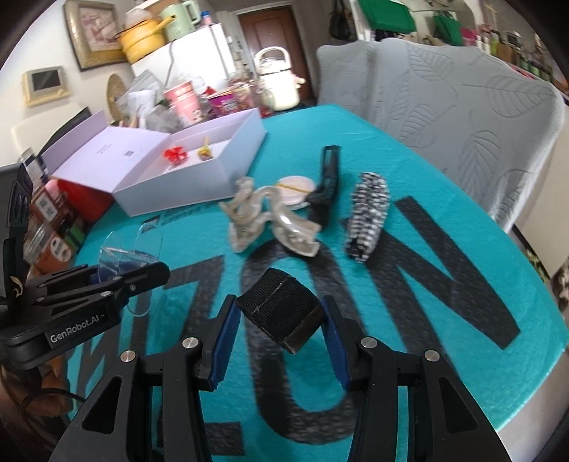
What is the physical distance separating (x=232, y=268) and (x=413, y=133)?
16.91 inches

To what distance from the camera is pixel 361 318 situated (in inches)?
5.37

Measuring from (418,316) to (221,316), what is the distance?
126mm

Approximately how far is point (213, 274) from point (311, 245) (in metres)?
0.093

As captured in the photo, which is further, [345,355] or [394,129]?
[394,129]

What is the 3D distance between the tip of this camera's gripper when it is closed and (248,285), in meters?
0.055

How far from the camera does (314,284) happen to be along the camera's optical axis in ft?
0.539

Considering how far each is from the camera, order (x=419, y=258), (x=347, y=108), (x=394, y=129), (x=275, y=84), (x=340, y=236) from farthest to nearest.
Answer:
1. (x=347, y=108)
2. (x=275, y=84)
3. (x=394, y=129)
4. (x=340, y=236)
5. (x=419, y=258)

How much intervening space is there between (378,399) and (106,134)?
25.48 inches

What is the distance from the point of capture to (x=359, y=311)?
0.141 metres

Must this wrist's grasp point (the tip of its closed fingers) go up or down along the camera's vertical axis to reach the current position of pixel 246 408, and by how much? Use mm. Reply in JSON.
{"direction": "down", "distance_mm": 72}

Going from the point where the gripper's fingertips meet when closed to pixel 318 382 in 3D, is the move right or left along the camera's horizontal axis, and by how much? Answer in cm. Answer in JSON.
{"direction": "right", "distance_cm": 2.3}

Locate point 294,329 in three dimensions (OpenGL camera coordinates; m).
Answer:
(0.006, -0.037, -0.089)

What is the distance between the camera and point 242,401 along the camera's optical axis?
4.54 inches

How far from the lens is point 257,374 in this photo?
12.7cm

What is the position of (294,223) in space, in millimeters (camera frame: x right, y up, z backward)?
(12, 15, -169)

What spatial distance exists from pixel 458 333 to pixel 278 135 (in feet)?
1.321

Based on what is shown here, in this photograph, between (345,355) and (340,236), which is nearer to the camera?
(345,355)

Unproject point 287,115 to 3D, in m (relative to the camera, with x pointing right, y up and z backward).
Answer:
(0.018, 0.288, -0.438)

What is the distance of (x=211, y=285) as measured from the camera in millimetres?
186

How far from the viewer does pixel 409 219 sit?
0.179 meters

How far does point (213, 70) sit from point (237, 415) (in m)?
1.240

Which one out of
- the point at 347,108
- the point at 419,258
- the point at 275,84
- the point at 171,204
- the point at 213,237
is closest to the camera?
the point at 419,258

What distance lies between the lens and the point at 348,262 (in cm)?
17.0

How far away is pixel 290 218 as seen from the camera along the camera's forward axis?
0.172 m

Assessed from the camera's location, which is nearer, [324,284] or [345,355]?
[345,355]

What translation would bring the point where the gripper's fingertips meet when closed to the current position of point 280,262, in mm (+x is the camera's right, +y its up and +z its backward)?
(-1, 19, -57)
